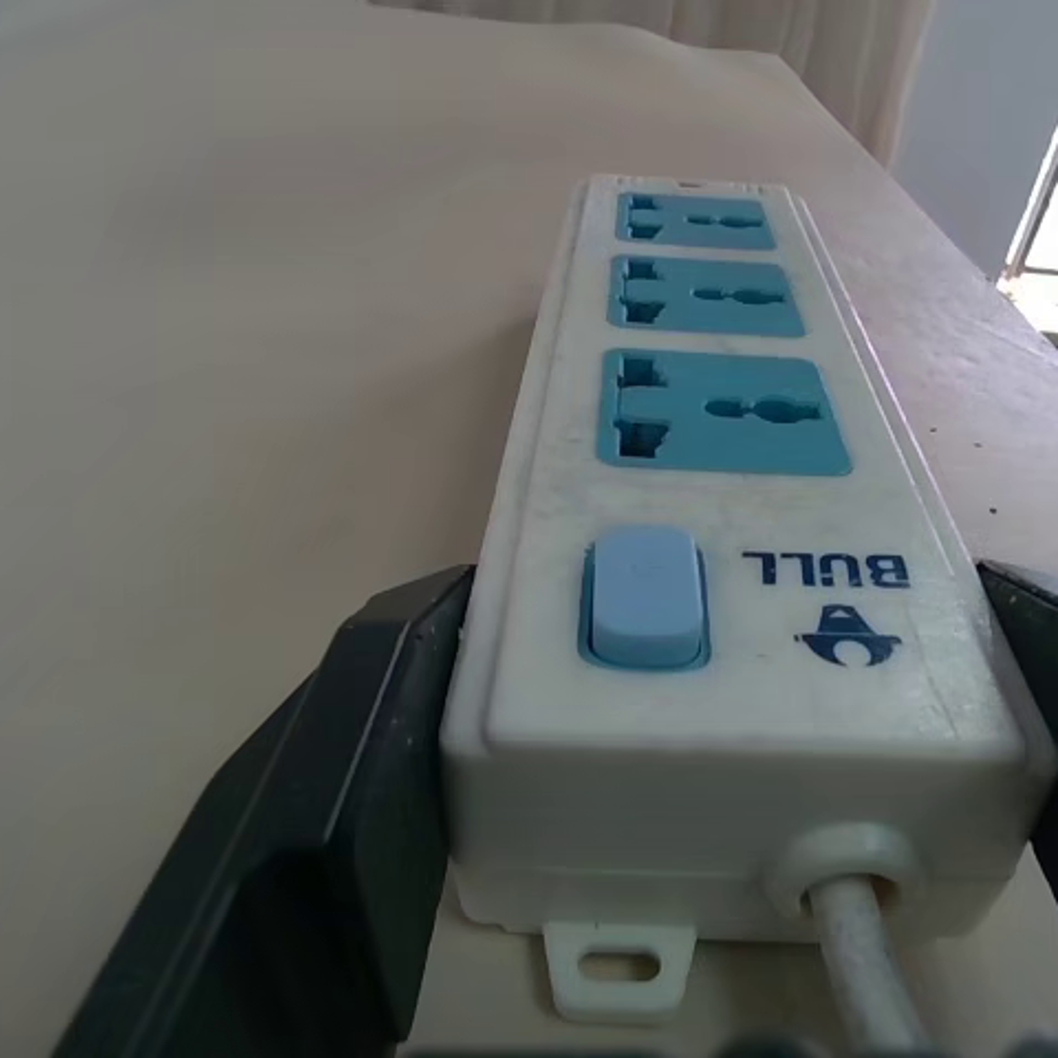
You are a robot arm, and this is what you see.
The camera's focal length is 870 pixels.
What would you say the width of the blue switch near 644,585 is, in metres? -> 0.012 m
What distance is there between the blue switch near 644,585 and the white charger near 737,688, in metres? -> 0.014 m
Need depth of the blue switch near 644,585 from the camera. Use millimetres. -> 88 mm
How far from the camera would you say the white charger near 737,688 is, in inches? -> 3.2 in
